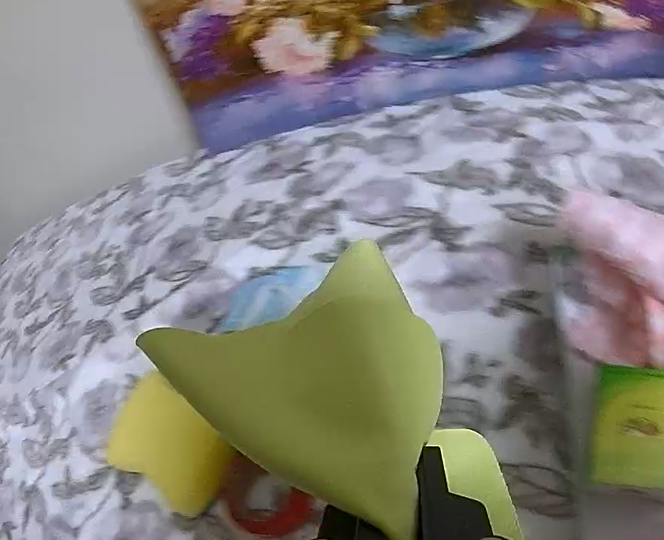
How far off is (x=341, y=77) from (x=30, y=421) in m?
0.481

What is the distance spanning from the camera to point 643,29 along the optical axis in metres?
0.350

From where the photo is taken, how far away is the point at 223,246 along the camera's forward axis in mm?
425

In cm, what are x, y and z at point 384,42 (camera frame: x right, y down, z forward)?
(4.6, -23.8, 43.9)

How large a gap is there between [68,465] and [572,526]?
38.2 centimetres

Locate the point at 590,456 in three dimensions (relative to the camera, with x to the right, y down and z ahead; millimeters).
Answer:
(117, 83, 174)

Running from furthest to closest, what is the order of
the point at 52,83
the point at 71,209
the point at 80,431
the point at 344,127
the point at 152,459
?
the point at 71,209 → the point at 52,83 → the point at 344,127 → the point at 80,431 → the point at 152,459

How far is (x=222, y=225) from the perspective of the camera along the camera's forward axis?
1.473ft

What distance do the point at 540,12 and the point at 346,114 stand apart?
23.8 cm

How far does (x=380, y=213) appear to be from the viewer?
14.29 inches

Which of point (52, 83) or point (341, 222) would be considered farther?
point (52, 83)

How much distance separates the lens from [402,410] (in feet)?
0.333

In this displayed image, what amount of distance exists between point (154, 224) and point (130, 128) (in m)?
0.199

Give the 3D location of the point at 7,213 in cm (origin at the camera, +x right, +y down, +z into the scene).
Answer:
(-64.4, -13.7, 75.0)

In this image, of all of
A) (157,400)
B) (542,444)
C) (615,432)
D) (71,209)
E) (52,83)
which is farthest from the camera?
(71,209)

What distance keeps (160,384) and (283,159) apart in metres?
0.282

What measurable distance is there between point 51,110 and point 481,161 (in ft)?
2.046

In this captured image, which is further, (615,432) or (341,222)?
(341,222)

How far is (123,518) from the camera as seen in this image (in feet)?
0.898

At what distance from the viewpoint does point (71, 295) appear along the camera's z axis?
49.8 cm

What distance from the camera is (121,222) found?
0.557m

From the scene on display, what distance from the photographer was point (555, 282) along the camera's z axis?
9.36 inches

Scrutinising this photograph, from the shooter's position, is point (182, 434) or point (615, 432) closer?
point (615, 432)
